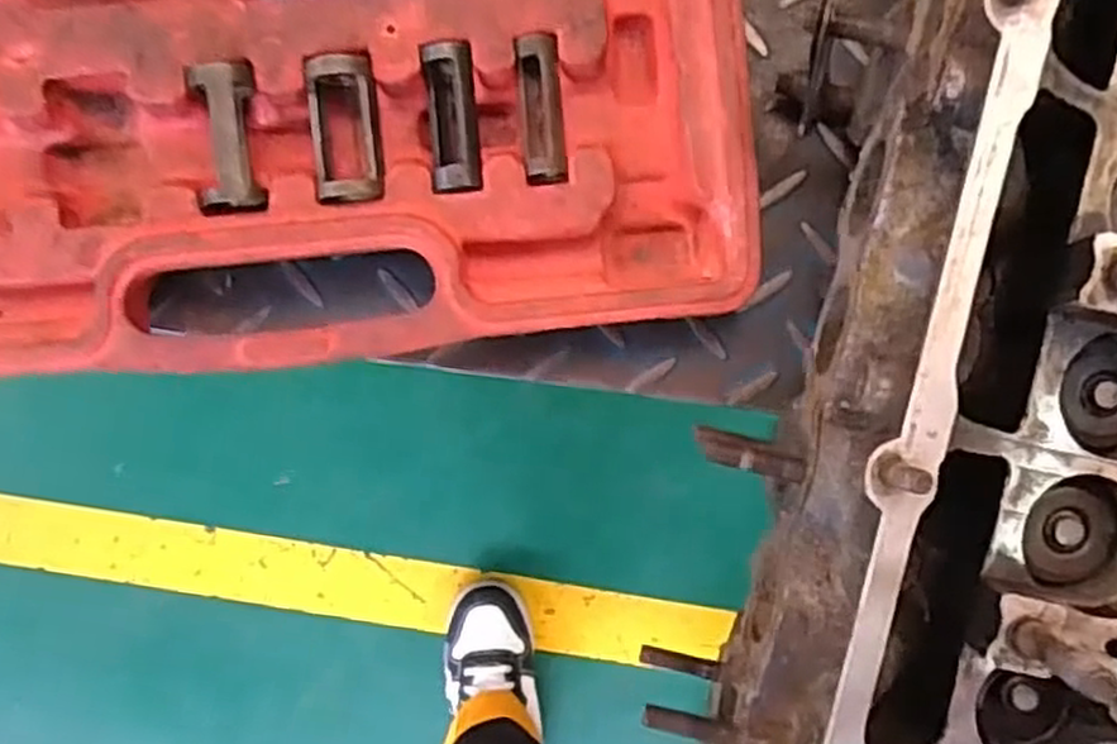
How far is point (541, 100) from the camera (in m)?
0.321
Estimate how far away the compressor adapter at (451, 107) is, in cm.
32.5
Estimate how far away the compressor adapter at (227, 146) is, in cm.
32.2
